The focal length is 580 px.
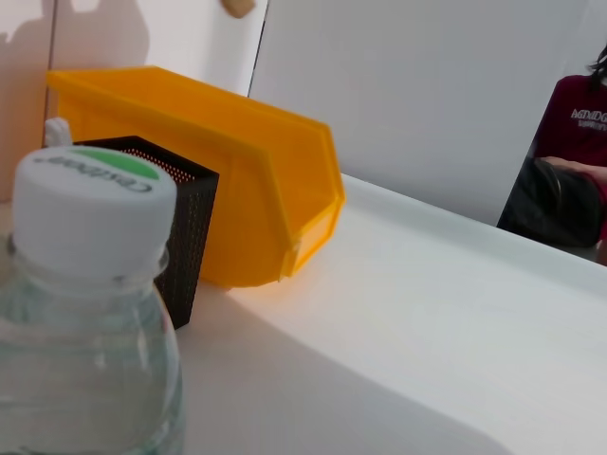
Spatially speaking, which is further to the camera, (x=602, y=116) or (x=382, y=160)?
(x=602, y=116)

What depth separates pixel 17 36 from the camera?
1.429 ft

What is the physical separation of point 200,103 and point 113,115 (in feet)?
0.41

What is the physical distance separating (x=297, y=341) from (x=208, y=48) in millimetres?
432

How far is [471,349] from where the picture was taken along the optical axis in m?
0.46

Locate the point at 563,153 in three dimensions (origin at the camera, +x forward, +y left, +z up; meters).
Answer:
(2.211, -1.011, 0.294)

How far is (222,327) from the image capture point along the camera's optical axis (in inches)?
15.78

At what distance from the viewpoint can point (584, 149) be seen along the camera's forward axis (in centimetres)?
219.2

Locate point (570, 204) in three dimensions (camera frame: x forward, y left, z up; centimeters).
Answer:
(191.4, -89.7, 8.6)

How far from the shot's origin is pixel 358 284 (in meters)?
0.51

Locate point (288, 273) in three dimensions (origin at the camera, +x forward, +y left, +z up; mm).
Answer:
(426, 6, -32)

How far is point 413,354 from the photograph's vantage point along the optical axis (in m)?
0.43

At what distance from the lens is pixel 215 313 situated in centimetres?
41.5

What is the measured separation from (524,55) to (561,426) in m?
0.51

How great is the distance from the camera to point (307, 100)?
0.84m

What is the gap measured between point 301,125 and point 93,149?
382 mm

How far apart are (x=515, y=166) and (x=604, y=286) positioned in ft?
0.67

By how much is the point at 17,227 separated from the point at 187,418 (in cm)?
22.2

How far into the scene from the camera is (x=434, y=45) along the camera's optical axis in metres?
0.77

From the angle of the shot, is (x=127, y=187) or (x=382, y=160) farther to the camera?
(x=382, y=160)

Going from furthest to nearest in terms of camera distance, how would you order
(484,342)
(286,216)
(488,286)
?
(488,286), (484,342), (286,216)

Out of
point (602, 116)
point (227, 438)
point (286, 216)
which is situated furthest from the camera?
point (602, 116)
